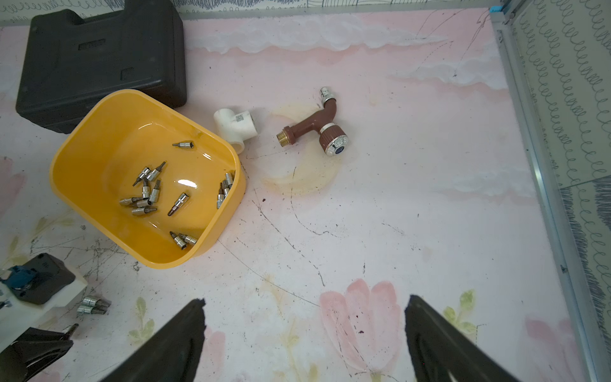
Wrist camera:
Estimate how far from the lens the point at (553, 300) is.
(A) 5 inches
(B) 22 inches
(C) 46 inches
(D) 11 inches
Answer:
D
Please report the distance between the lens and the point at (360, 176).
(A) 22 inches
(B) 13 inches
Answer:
B
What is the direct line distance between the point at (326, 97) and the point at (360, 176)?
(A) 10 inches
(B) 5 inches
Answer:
B
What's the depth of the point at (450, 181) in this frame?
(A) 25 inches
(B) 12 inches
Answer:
B
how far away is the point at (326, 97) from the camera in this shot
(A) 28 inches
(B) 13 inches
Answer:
B
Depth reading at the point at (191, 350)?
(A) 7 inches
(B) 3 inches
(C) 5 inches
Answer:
B
